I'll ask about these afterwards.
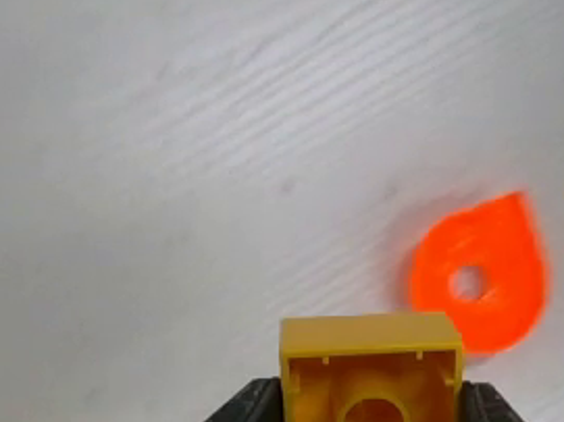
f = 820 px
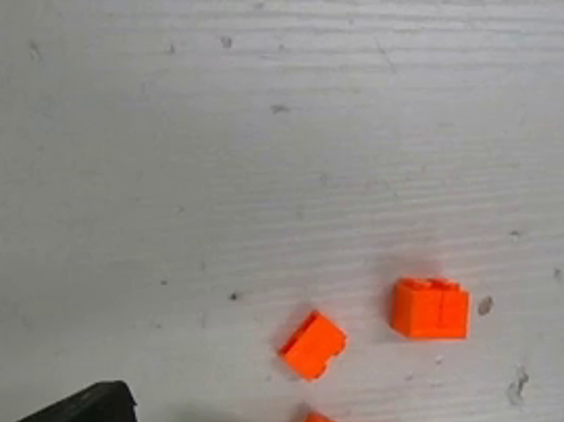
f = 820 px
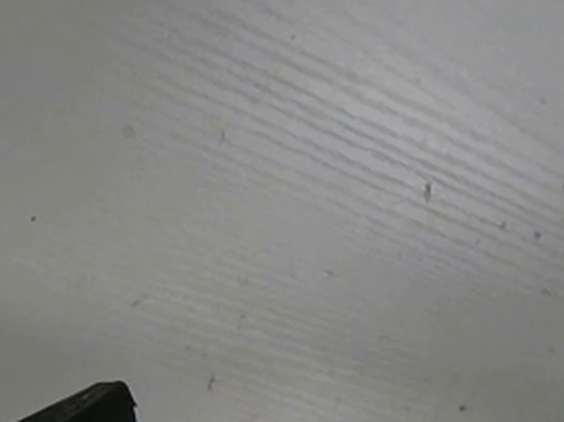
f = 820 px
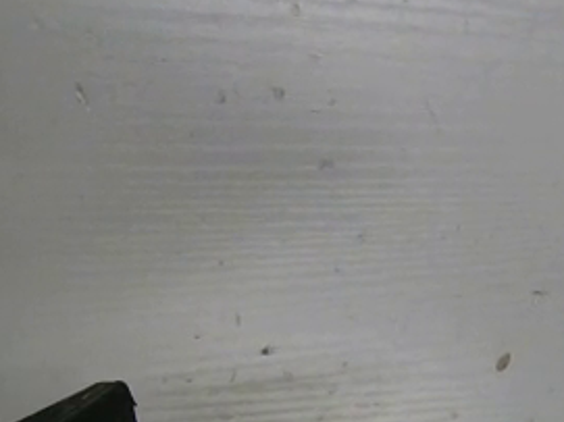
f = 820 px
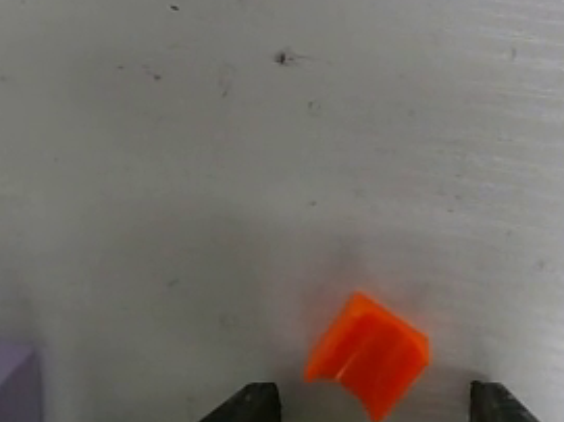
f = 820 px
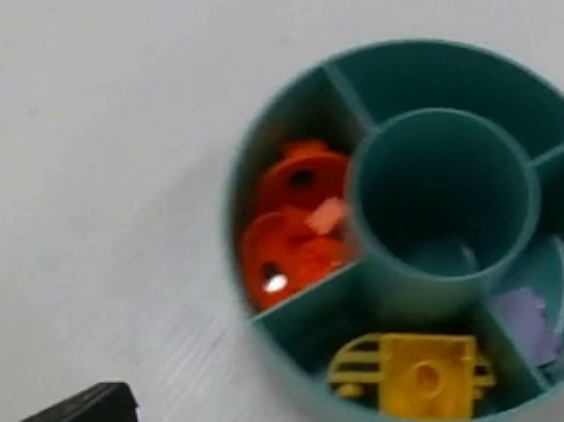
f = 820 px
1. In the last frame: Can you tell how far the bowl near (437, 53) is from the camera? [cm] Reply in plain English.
From the lens, the bowl near (437, 53) is about 32.3 cm away.
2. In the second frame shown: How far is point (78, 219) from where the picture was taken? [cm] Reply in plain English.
Looking through the camera, point (78, 219) is about 20.4 cm away.
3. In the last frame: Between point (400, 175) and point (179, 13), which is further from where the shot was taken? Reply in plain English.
Out of point (179, 13) and point (400, 175), the one further from the camera is point (179, 13).
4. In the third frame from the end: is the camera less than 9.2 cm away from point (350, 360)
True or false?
False.
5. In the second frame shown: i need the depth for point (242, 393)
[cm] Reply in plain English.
The depth of point (242, 393) is 21.4 cm.
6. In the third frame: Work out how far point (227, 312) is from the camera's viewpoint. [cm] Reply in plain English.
Point (227, 312) is at a depth of 23.7 cm.
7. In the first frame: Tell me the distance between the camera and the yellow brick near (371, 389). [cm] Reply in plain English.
From where the picture was taken, the yellow brick near (371, 389) is about 14.4 cm away.
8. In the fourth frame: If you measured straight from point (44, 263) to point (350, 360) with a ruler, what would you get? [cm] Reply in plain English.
Straight-line distance, point (44, 263) to point (350, 360): 7.8 cm.
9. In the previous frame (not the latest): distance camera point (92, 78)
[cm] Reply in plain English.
The scene depth at point (92, 78) is 13.7 cm.
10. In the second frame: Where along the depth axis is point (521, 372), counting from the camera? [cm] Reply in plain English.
Seen from the camera, point (521, 372) lies at a depth of 22.9 cm.
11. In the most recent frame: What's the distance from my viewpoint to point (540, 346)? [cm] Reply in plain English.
The image puts point (540, 346) at a depth of 30.2 cm.
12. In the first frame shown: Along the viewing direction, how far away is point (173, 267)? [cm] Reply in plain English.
Point (173, 267) lies at roughly 26.6 cm from the camera.
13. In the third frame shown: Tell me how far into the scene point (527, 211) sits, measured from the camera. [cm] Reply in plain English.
The z-distance from the camera to point (527, 211) is 26.2 cm.
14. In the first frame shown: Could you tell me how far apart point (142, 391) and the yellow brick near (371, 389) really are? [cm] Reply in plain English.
The vector from point (142, 391) to the yellow brick near (371, 389) has a length of 13.3 cm.
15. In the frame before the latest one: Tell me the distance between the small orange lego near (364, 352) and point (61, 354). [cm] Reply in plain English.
The segment joining the small orange lego near (364, 352) and point (61, 354) has a length of 5.6 cm.
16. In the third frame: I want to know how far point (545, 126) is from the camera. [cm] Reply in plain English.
Point (545, 126) appears at a camera distance of 26.3 cm.
